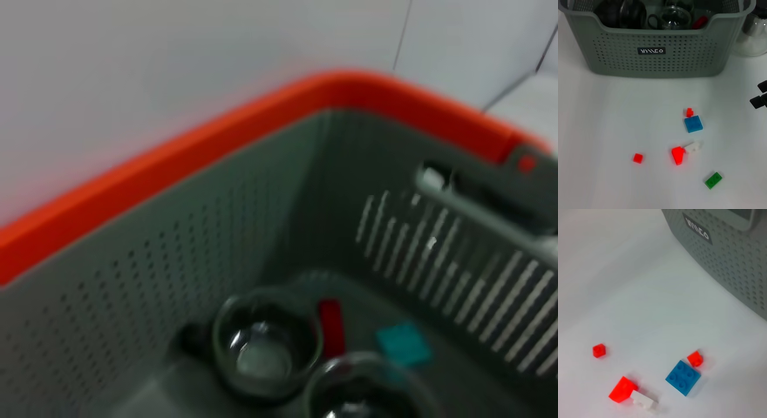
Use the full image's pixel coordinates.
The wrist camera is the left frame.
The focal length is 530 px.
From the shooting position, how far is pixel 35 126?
0.215 metres

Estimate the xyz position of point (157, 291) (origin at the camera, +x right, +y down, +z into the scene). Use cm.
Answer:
(-7.0, 4.8, 32.1)

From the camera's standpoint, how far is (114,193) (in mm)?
251

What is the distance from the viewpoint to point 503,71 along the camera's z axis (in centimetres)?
59.9

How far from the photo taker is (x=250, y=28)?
0.271m

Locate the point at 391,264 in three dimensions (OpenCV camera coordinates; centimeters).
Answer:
(8.9, 4.0, 40.1)

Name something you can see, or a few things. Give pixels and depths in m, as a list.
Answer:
- teal block (402,343): 0.397 m
- red block (331,326): 0.402 m
- teacup (262,349): 0.396 m

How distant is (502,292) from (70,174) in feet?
0.882

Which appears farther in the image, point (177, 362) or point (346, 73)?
point (177, 362)

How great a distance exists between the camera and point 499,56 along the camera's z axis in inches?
22.27

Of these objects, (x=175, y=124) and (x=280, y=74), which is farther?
(x=280, y=74)

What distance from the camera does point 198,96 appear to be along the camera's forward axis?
0.888ft

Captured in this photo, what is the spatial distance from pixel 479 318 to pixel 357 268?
98 millimetres

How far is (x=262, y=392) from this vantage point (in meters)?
0.349

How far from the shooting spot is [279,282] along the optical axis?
1.412 ft

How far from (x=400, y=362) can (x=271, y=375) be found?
0.305 feet

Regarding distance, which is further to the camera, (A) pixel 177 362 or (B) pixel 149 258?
(A) pixel 177 362

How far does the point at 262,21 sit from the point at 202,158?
0.077 meters
